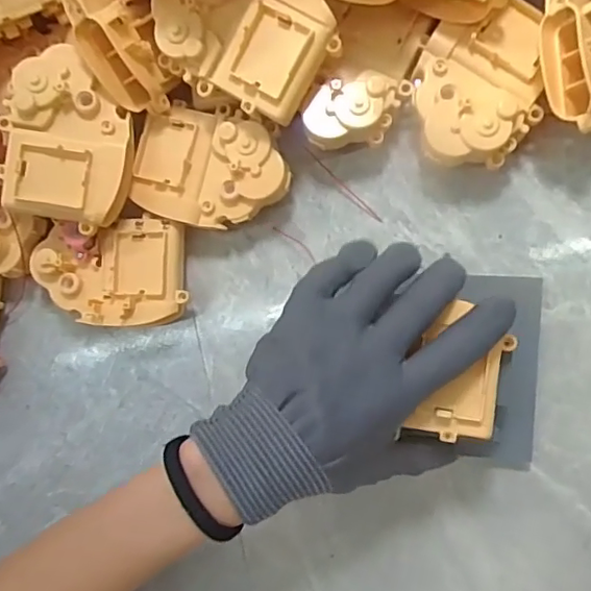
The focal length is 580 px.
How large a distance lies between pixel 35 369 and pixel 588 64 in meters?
0.39

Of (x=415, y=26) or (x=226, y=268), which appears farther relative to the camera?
(x=226, y=268)

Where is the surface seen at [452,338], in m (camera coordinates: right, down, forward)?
(0.074, 0.020, 0.273)

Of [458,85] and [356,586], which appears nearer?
[458,85]

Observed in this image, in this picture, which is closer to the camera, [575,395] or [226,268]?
[575,395]

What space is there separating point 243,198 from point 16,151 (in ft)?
0.44

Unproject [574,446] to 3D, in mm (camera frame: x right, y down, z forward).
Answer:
(166, 90, 342)

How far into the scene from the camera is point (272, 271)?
379 mm

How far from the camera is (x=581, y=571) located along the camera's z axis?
338mm

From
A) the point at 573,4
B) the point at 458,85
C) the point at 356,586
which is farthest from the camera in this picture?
the point at 356,586

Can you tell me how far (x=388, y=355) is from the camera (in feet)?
0.88

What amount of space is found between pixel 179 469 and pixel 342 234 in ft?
0.58

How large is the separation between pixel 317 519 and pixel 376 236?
186mm

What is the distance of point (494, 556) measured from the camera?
1.139 ft

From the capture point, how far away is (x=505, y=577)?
1.136 feet

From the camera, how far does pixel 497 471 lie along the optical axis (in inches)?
13.63

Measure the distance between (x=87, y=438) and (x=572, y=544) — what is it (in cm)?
32.0

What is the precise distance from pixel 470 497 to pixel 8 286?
0.33m

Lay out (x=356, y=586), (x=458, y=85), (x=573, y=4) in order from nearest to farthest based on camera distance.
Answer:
(x=573, y=4), (x=458, y=85), (x=356, y=586)

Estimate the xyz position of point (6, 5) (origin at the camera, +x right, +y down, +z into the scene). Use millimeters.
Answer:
(-169, -169, 349)

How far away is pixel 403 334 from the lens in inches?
10.65

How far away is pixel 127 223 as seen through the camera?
1.215 ft

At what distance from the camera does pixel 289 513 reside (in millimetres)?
375
